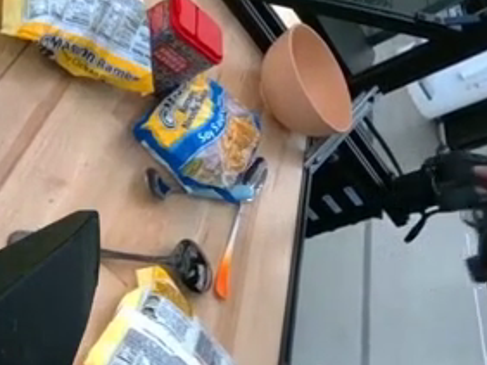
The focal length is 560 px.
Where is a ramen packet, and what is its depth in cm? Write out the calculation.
Position in the image: (197, 132)
Endpoints: (165, 96), (242, 173)
Size in pixels = √((242 − 165)² + (173 − 96)²) = 109 px
Real size ≈ 10.3 cm
Distance from the camera = focal length × real size / size in pixels = 560 × 10.3 / 109 = 52.9 cm
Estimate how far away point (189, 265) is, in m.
0.47
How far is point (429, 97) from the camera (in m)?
4.03
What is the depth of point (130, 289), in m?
0.42
